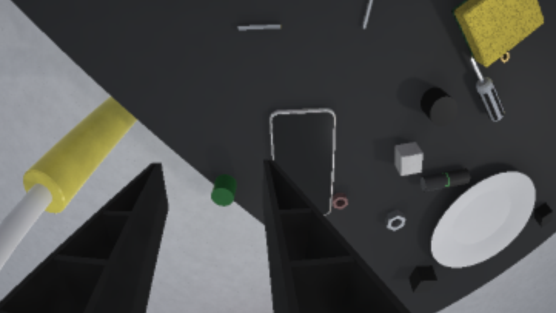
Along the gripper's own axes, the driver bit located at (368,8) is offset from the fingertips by 14.4 cm right, 5.0 cm up and 23.8 cm forward.
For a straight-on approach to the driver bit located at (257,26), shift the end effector 3.0 cm right and 2.3 cm up.
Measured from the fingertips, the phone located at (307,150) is 29.3 cm away.
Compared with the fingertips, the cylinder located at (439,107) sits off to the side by 23.1 cm right.
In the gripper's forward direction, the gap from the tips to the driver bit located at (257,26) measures 25.2 cm.
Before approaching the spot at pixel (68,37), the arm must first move 20.1 cm left and 1.7 cm up.
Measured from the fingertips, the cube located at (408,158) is 32.2 cm away.
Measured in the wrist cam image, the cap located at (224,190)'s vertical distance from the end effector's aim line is 17.1 cm down.
